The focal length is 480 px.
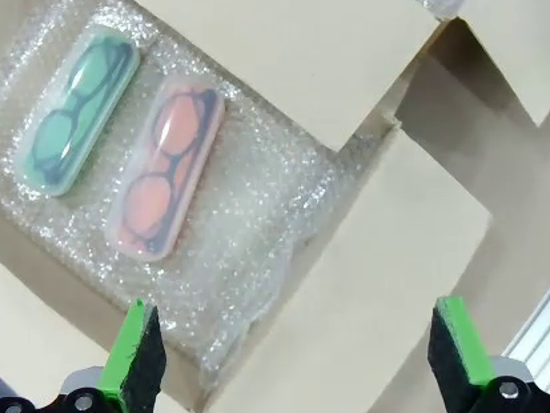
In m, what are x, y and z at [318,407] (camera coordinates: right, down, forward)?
(0.033, 0.154, 0.349)

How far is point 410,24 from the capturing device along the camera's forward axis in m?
0.33

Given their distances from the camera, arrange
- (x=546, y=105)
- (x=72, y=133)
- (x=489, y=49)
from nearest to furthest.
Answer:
(x=489, y=49), (x=546, y=105), (x=72, y=133)

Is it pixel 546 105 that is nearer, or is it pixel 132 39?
pixel 546 105

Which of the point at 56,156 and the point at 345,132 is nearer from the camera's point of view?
the point at 345,132

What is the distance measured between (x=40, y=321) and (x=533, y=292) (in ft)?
1.45

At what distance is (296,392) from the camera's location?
341 millimetres

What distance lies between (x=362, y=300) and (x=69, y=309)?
233mm

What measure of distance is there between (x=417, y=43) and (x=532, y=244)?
0.23 m

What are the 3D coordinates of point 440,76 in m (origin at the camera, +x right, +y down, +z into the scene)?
(0.154, -0.119, 0.419)

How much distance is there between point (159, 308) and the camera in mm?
426

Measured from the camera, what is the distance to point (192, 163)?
0.43 metres

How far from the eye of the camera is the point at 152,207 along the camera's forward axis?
428 mm

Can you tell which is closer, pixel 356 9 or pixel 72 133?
pixel 356 9

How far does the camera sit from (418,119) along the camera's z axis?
42.0 centimetres

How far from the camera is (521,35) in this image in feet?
1.04

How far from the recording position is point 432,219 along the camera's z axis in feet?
1.14

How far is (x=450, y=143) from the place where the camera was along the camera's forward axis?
419 mm

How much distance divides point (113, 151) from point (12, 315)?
17.6 cm

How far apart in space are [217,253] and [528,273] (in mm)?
293

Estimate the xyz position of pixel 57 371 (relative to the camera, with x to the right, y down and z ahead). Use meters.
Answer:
(-0.179, 0.138, 0.357)

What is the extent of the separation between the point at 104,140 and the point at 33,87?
100mm

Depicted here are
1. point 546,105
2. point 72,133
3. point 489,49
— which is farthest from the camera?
point 72,133
